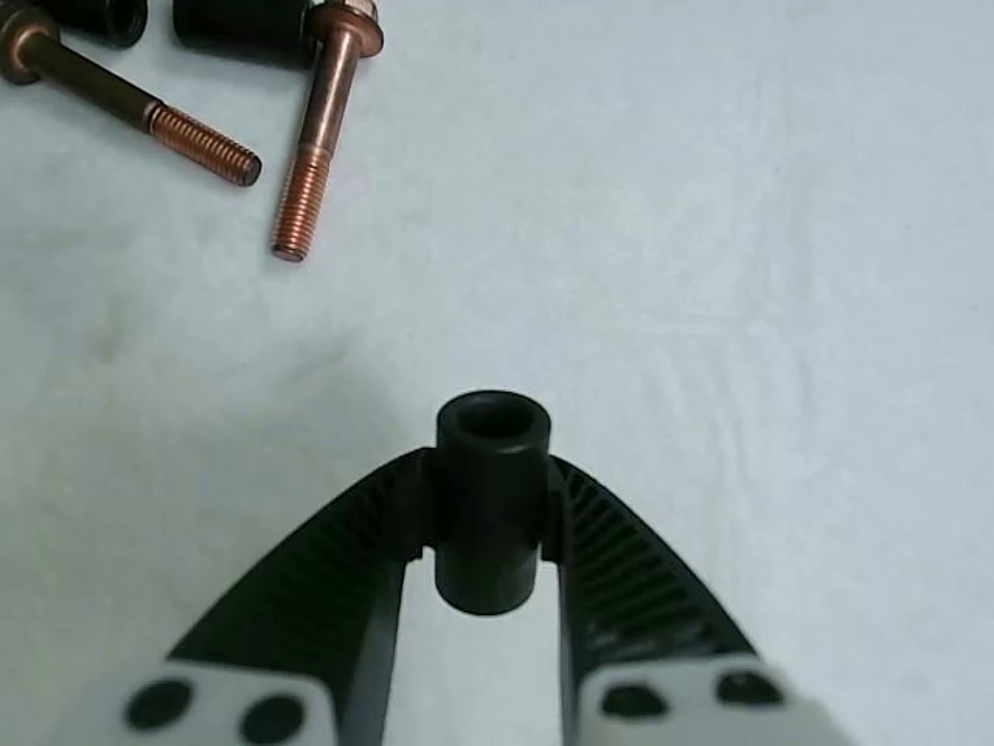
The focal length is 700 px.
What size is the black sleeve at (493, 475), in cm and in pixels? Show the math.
Real size ≈ 4.3 cm
Edge pixels: (492, 615), (495, 391)
Apparent size = √((495 - 492)² + (615 - 391)²) = 224 px
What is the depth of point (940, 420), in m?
0.191
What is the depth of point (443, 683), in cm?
16.2
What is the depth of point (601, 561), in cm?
10.3
